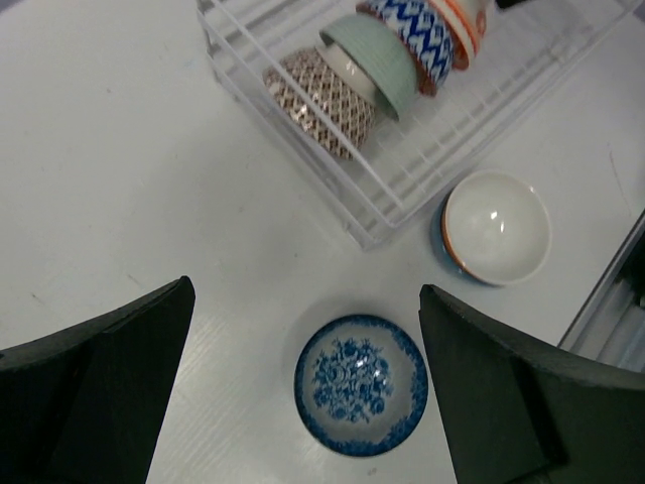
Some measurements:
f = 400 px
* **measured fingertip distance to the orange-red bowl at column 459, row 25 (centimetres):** 32.9
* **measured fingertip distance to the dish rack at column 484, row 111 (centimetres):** 44.2
